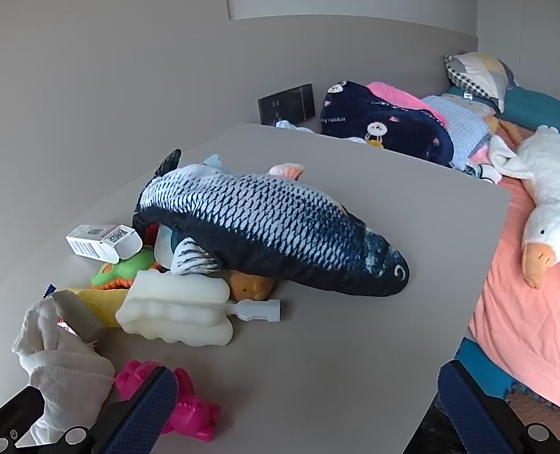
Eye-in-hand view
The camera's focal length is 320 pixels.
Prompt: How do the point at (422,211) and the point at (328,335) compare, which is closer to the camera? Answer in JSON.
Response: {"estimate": "point at (328,335)"}

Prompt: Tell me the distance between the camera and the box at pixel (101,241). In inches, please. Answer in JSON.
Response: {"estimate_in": 9.4}

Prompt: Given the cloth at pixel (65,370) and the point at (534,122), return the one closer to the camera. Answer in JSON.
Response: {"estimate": "cloth at pixel (65,370)"}

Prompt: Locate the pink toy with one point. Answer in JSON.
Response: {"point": [189, 406]}

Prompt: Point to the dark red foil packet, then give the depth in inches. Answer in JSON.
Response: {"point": null, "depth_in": null}

